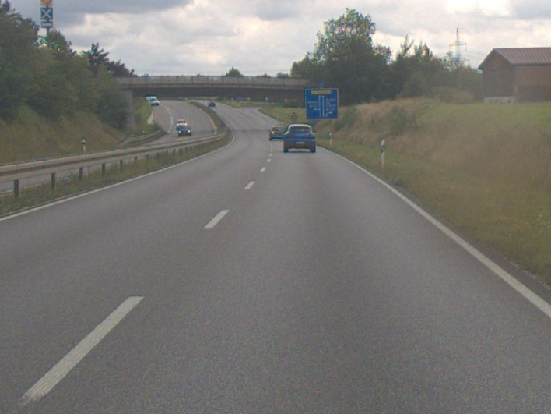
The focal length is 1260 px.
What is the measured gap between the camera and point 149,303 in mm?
11067

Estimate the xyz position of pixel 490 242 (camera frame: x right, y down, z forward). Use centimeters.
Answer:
(289, 46, 1680)

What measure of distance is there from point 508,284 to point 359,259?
2648 mm

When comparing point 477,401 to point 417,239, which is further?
point 417,239

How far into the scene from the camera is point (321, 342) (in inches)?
355

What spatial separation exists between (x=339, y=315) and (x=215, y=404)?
335cm

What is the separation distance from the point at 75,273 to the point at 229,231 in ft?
17.2

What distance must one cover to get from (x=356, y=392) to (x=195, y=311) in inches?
138

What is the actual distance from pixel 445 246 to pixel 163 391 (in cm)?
911

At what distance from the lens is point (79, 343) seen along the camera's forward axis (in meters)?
9.09

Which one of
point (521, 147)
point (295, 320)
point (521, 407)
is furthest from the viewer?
point (521, 147)

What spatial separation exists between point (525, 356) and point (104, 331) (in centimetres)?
319

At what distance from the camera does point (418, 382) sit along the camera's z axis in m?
7.65

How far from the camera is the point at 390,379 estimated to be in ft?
25.5

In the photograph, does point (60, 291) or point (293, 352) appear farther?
point (60, 291)

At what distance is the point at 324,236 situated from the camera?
57.9 feet

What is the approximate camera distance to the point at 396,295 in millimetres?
11601

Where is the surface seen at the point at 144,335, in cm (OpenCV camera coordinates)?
(-97, 90, 947)

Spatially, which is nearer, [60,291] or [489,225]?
[60,291]

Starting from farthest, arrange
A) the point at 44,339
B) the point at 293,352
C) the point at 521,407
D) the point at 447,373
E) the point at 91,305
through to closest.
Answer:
the point at 91,305 > the point at 44,339 > the point at 293,352 > the point at 447,373 > the point at 521,407

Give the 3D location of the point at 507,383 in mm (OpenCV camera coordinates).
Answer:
(1396, 1013, 7581)

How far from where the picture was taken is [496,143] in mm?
45035

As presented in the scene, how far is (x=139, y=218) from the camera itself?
21479mm
